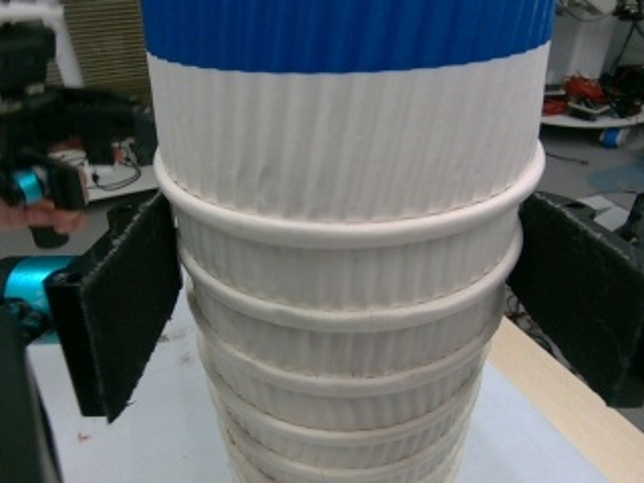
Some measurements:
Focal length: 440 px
### I need to know which of the spot at (327, 272) and the spot at (75, 248) is farther from the camera. Use a full sentence.
Of the spot at (327, 272) and the spot at (75, 248), the camera is farther from the spot at (75, 248).

### camera to the blue-banded top cup at (347, 121) distance pls
Answer in cm. A rough figure will do. Use a full sentence.
The image puts the blue-banded top cup at (347, 121) at a depth of 6 centimeters.

### Is the spot at (506, 455) farther from the camera than the spot at (375, 268)?
Yes

### Given the spot at (89, 369) and the spot at (628, 111), return the one farther from the camera. Use a full sentence.
From the camera's viewpoint, the farther of the spot at (89, 369) and the spot at (628, 111) is the spot at (628, 111).

### Would you say the spot at (566, 182) lies more than 100 centimeters from where the camera is?
Yes

### Give me the direct distance from the blue-banded top cup at (347, 121) to the spot at (566, 182). Answer in cm. A rough figure will do. Use a full sentence.
The vector from the blue-banded top cup at (347, 121) to the spot at (566, 182) has a length of 243 centimeters.

### how far is it the spot at (506, 455) to the spot at (75, 248)
Answer in cm. A rough figure will do. Use a full sentence.
A straight line from the spot at (506, 455) to the spot at (75, 248) would be 179 centimeters long.

